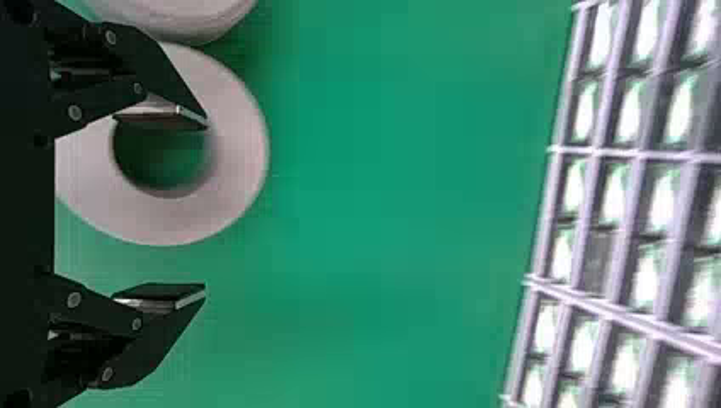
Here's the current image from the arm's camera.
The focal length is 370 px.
Say the depth of pixel (485, 169). Roughly is fine. Spell it out.
Forty centimetres
Work out how far pixel (485, 84) is from the camera's viewpoint. Roughly is fine. Spell it out.
Thirty-seven centimetres
Pixel (655, 131) — depth? Roughly is fine. Spell it out.
Thirty-five centimetres
Depth to pixel (630, 334), please. Roughly is fine. Spell it out.
Thirty-six centimetres
the camera and pixel (346, 354) more than 63 centimetres apart?
Nope
